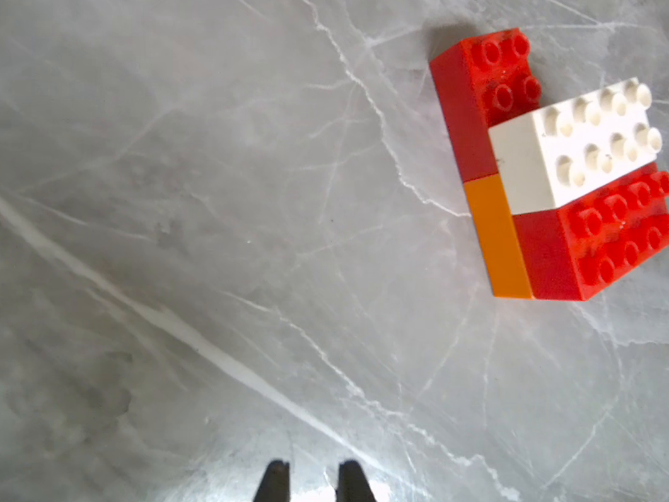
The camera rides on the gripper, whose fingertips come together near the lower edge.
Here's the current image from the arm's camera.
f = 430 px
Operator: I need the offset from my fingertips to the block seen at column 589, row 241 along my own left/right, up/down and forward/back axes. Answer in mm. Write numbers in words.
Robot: Ninety-eight millimetres right, twenty-two millimetres up and seventy-three millimetres forward.
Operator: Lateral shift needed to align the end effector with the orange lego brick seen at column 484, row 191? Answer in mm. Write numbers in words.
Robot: Sixty-nine millimetres right.
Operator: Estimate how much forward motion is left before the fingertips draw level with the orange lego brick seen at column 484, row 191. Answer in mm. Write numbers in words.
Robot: Ninety-eight millimetres.
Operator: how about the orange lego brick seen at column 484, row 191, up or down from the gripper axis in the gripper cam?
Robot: Up.
